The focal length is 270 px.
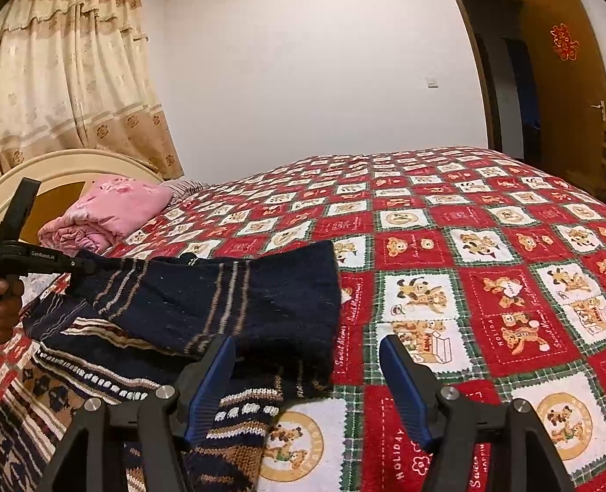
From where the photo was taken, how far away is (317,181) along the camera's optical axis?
0.868 m

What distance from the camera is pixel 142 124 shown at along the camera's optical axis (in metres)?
1.472

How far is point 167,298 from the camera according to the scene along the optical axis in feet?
0.896

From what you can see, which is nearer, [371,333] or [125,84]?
[371,333]

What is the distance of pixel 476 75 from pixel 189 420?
8.342 feet

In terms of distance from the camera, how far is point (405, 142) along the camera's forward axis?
1899mm

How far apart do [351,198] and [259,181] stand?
2.189 feet

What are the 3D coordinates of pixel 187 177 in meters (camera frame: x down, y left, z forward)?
(-0.598, 0.978, 2.085)

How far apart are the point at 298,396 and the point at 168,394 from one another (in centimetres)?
12.3

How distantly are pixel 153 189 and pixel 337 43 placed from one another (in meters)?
1.695

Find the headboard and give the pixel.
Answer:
(63,165)

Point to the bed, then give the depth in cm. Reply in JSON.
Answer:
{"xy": [498, 273], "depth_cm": 24.1}

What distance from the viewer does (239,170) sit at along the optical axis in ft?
6.967

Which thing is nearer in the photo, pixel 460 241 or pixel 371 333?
pixel 371 333

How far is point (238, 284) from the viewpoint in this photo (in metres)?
0.282

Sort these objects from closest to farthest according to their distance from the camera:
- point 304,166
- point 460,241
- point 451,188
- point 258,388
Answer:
point 258,388 < point 460,241 < point 451,188 < point 304,166

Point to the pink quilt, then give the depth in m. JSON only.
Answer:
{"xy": [115, 212], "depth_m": 0.855}

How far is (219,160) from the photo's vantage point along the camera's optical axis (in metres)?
2.096

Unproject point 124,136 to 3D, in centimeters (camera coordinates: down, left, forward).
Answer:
(-75.5, 117.5, 137.2)

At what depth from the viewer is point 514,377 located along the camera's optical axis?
12.9 centimetres
